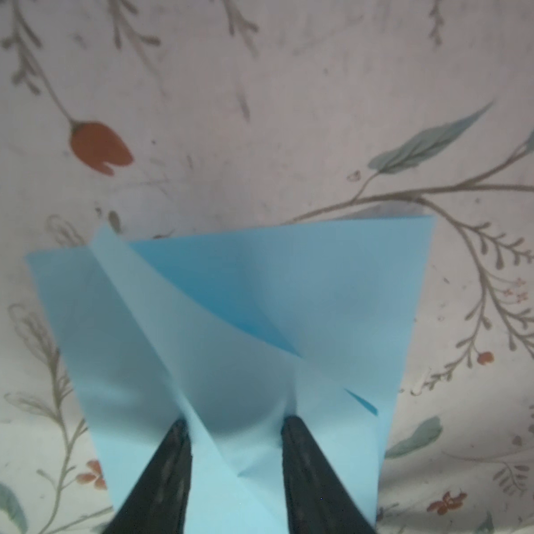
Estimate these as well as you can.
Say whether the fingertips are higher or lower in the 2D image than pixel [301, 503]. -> higher
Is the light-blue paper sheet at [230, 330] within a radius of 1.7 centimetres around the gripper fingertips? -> nope
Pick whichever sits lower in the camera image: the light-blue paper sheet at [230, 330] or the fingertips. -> the fingertips
